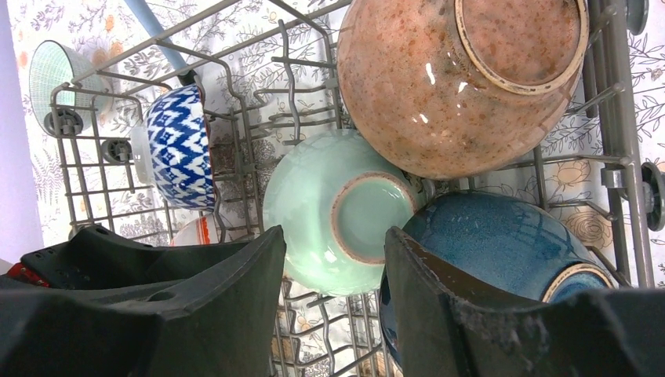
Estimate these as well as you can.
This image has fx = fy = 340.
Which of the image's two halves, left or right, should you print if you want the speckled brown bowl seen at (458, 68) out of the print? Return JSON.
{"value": "left"}
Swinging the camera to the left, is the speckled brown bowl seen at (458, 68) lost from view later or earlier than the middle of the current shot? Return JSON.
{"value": "earlier"}
